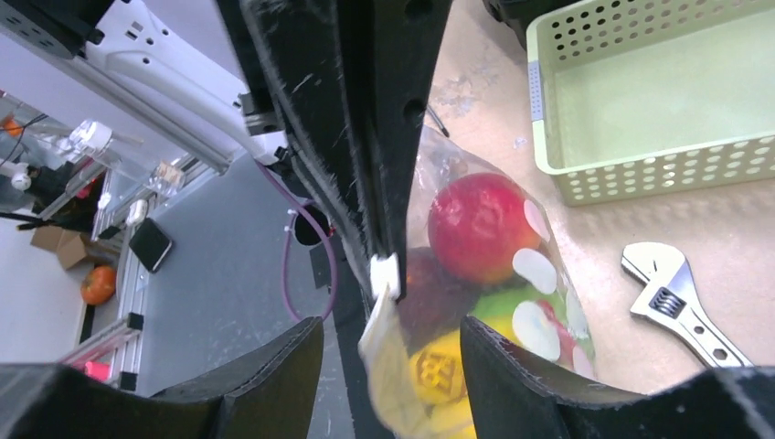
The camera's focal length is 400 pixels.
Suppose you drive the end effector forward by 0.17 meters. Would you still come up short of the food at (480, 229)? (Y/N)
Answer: N
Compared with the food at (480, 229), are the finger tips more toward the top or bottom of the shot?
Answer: bottom
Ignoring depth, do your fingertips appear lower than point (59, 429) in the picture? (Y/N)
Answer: N
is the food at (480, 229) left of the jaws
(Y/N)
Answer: N
